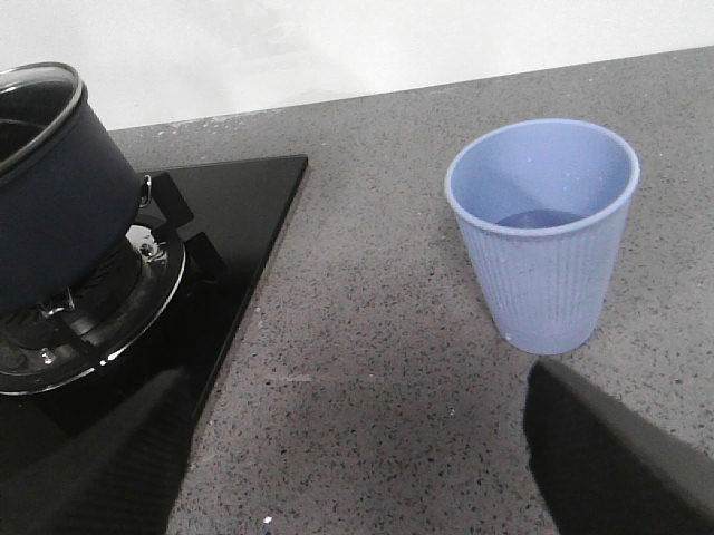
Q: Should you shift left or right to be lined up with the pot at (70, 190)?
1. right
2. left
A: 2.
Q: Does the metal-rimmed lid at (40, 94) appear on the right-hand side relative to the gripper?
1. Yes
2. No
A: 2.
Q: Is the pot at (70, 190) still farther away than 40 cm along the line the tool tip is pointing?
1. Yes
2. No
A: 2.
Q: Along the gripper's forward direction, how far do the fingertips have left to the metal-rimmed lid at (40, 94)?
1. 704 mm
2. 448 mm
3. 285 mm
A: 3.
